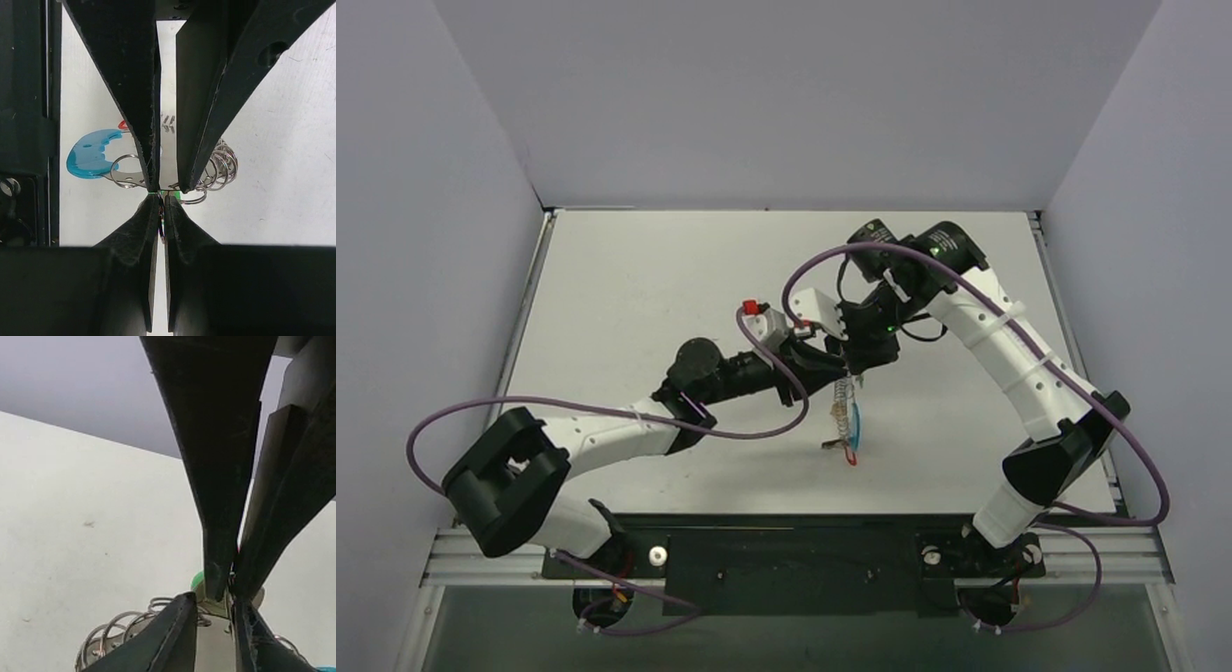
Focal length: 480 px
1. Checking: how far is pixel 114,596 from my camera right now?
about 0.470 m
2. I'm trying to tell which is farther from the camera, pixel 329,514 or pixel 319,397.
pixel 329,514
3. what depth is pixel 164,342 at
about 0.076 m
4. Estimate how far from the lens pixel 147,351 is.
about 0.080 m
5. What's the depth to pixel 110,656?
about 0.095 m
